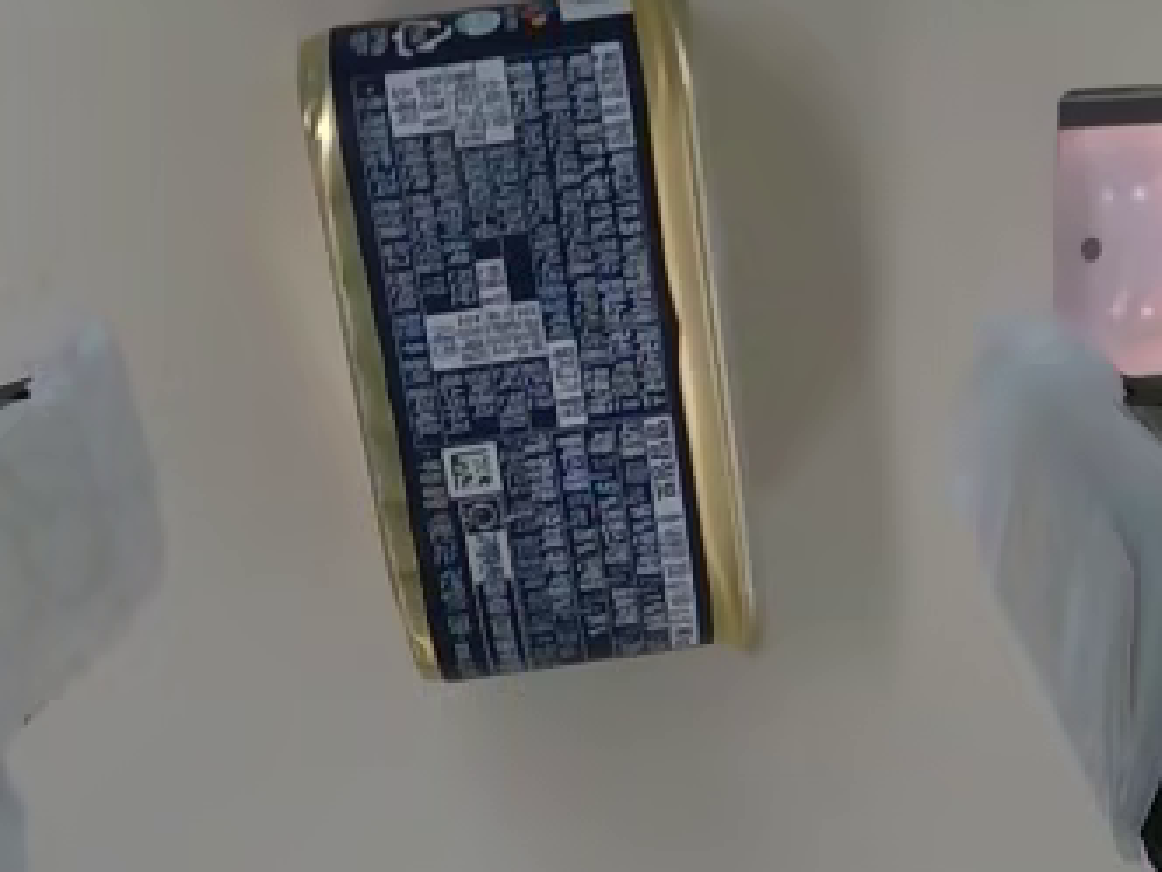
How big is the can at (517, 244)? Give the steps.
Actual span: about 9.0 cm
Opposite edges: (488, 6), (570, 663)
Span in pixels = sqrt((570 - 488)^2 + (663 - 6)^2) = 662 px
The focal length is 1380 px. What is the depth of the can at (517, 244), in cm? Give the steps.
Distance = focal length * actual span / span in pixels = 1380 * 9.0 / 662 = 18.8 cm
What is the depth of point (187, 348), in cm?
22.2
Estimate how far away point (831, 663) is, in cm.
25.3
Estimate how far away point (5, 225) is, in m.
0.213
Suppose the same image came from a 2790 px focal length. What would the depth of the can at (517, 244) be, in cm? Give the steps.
Distance = focal length * actual span / span in pixels = 2790 * 9.0 / 662 = 37.9 cm
